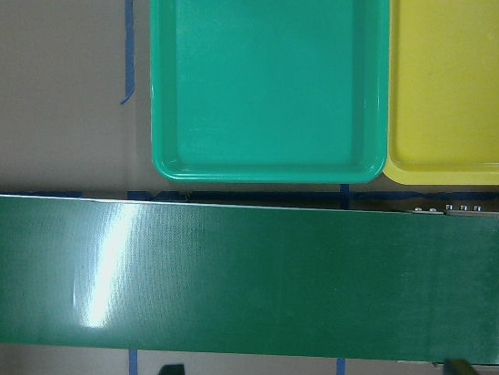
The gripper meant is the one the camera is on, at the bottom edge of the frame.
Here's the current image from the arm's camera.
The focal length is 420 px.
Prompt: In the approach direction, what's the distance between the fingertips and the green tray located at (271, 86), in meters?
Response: around 0.330 meters

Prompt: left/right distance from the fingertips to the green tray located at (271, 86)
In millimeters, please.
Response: left by 23 millimeters

